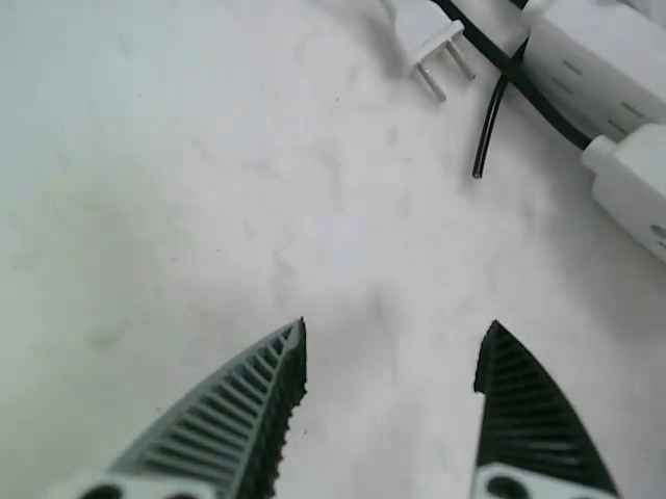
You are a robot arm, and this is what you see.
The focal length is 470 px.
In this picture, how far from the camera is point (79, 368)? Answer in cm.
17.1 cm

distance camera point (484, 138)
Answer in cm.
15.2 cm

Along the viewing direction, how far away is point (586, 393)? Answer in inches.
5.6 in

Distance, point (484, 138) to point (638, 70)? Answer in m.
0.043 m

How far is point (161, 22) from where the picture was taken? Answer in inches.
7.2 in

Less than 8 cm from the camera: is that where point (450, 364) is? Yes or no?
No

